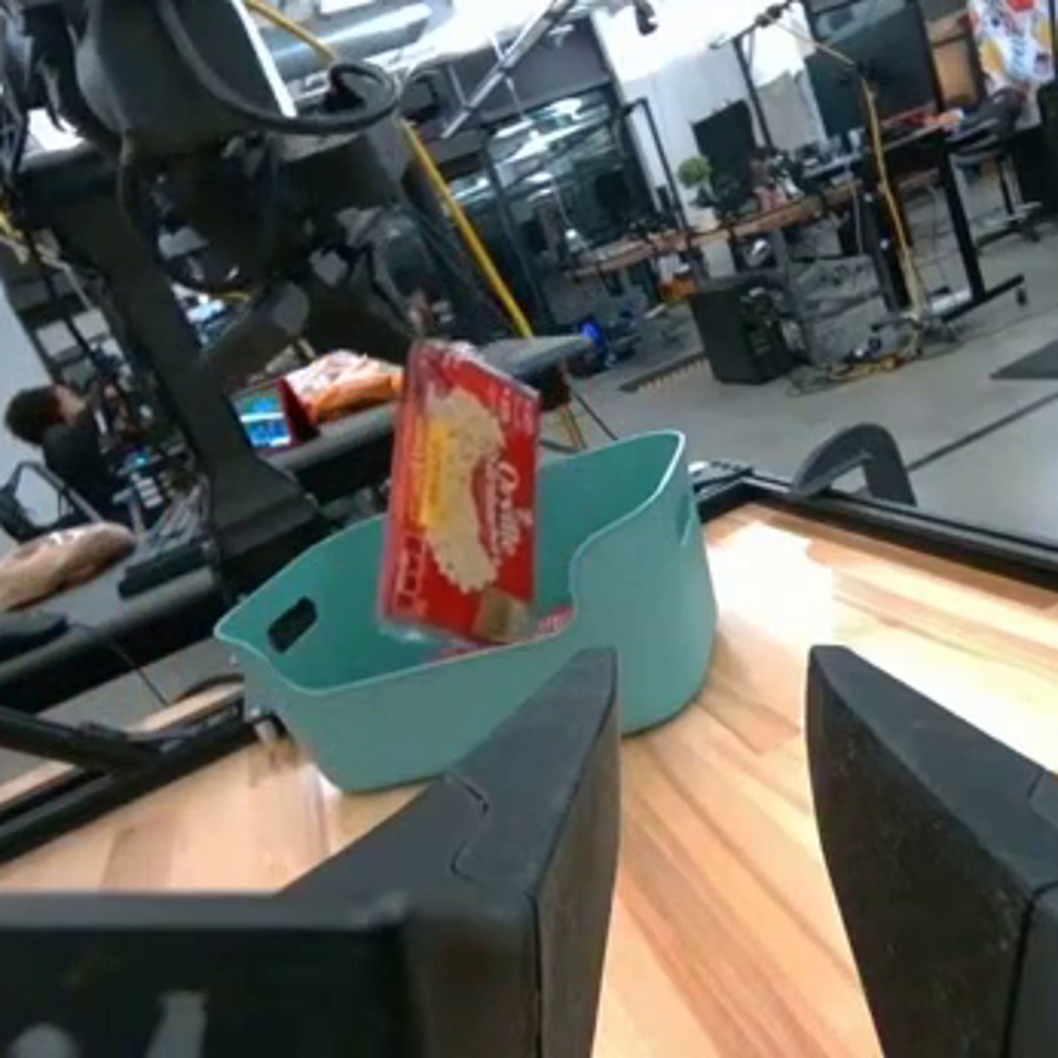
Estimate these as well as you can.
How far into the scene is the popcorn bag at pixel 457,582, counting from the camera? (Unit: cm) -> 51.2cm
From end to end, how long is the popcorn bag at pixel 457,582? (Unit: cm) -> 15.5cm
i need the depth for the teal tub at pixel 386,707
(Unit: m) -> 0.495m
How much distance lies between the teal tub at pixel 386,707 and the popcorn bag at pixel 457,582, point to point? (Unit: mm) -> 71mm
